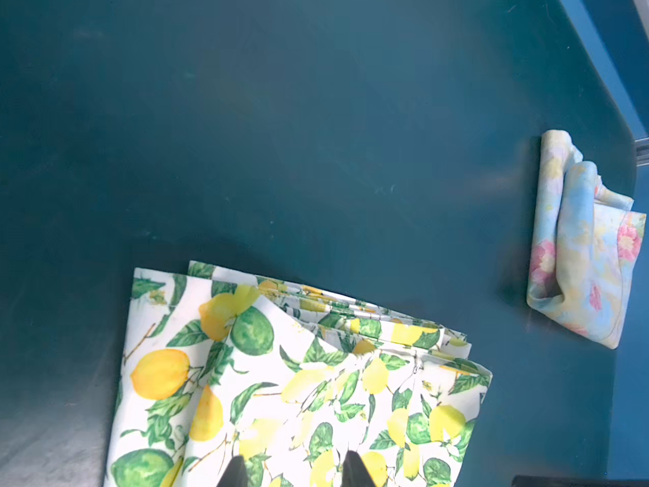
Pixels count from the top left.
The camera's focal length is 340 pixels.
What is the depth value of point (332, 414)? about 7.0in
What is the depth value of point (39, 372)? about 4.9in
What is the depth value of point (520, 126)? about 14.5in
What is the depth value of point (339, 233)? about 8.6in
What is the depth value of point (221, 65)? about 6.7in
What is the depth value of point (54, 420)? about 5.0in
